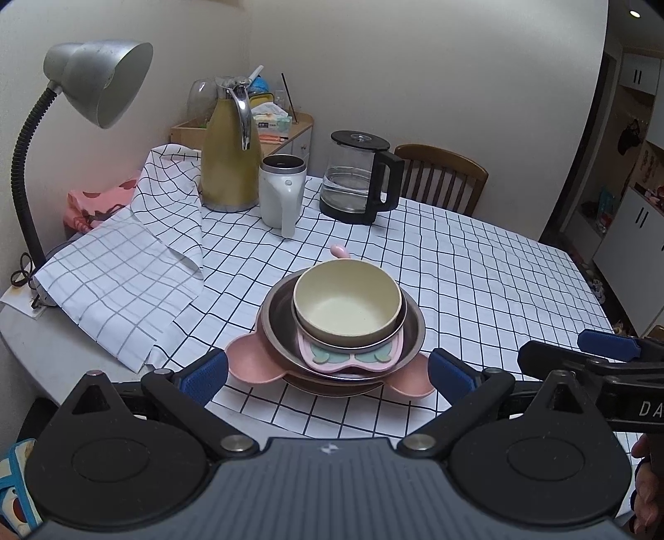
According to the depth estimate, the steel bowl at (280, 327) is 33 centimeters from the camera.
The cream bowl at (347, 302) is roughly 11 centimeters across.
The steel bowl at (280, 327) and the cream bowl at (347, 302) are 8 centimeters apart.
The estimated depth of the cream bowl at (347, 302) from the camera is 35 centimeters.
